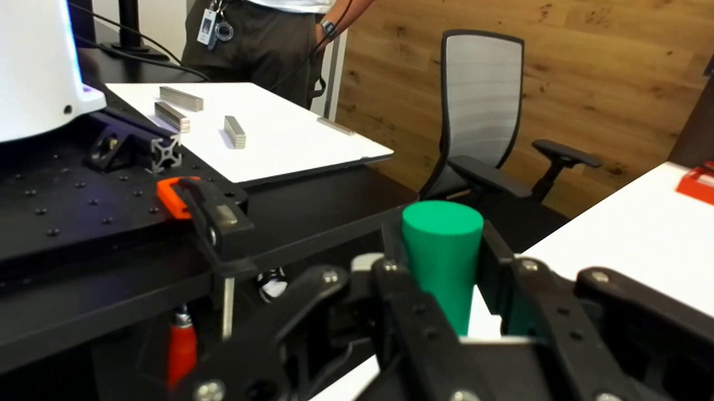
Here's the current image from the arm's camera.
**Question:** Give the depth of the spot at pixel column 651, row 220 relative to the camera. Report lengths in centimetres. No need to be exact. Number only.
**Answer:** 83

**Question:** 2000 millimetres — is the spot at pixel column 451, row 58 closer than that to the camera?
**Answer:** yes

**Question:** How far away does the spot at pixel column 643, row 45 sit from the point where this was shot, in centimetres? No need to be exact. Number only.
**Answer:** 146

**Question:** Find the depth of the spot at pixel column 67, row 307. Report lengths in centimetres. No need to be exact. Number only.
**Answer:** 19

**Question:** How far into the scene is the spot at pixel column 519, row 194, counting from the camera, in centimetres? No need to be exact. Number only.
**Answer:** 107

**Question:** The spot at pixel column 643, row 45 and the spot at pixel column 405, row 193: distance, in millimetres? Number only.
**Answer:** 1557

